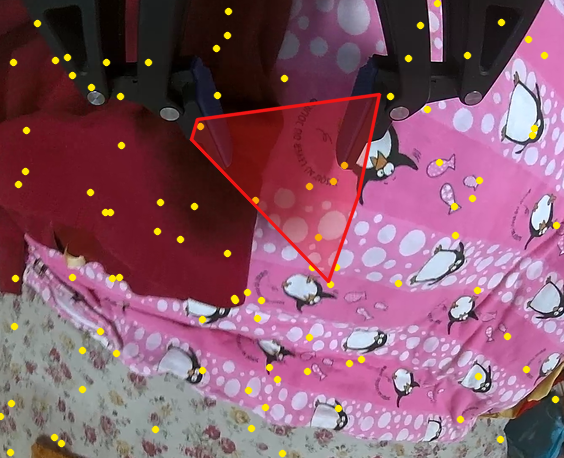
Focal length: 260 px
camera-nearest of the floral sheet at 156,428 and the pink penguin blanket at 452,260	the pink penguin blanket
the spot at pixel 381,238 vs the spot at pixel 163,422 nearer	the spot at pixel 381,238
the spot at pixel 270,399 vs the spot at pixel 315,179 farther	the spot at pixel 270,399
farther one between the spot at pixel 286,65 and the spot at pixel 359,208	the spot at pixel 359,208
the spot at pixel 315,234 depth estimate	180 millimeters
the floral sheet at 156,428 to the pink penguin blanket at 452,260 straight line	392 millimeters
